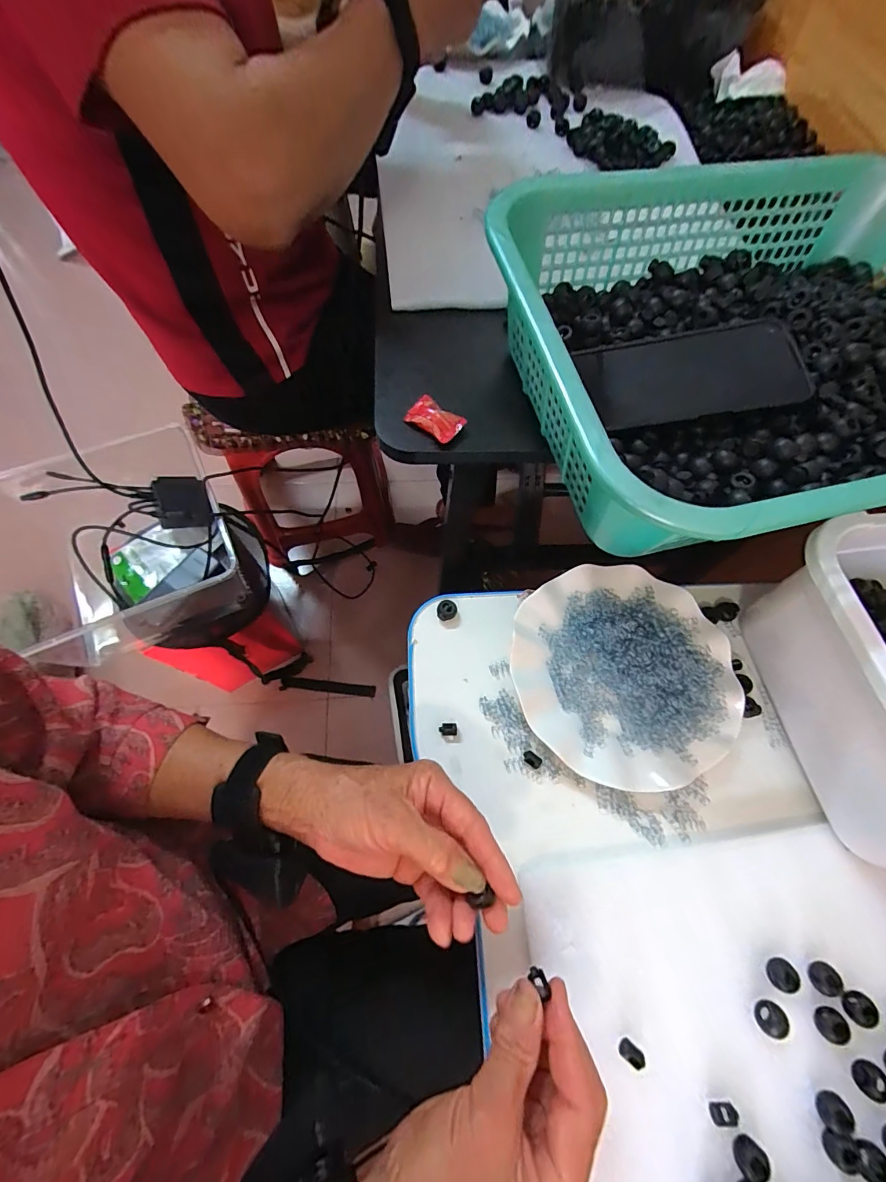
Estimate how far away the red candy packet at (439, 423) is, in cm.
34.2
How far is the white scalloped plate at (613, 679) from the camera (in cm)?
36.5
